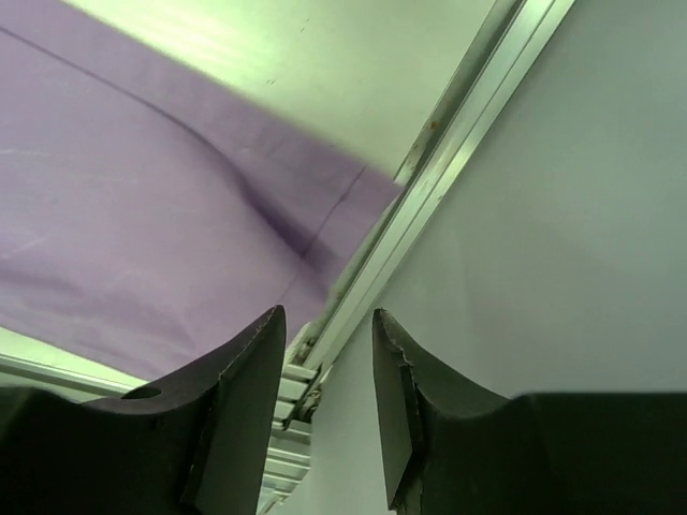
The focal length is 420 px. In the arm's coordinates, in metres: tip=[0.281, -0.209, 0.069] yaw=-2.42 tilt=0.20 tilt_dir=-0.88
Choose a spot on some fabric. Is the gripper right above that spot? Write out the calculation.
Fabric: at (167, 211)
Where the gripper would land: (329, 223)
Gap right in the picture ≈ -0.073 m
Gap up in the picture ≈ 0.005 m
Picture right, in the arm's axes = (cos(yaw), sin(yaw)) = (cos(-2.42), sin(-2.42)) = (-0.751, -0.661)
Picture up, in the arm's axes = (-sin(yaw), cos(yaw)) = (0.661, -0.751)
Move = gap right × picture right + gap up × picture up = -0.073 × (-0.751, -0.661) + 0.005 × (0.661, -0.751) = (0.058, 0.044) m
Goal = tip + move = (0.281, -0.209) + (0.058, 0.044) = (0.339, -0.165) m
Length of the move = √(0.058² + 0.044²) = 0.073 m
Lined up (within 0.02 m)? 0.073 ≥ 0.02, so no
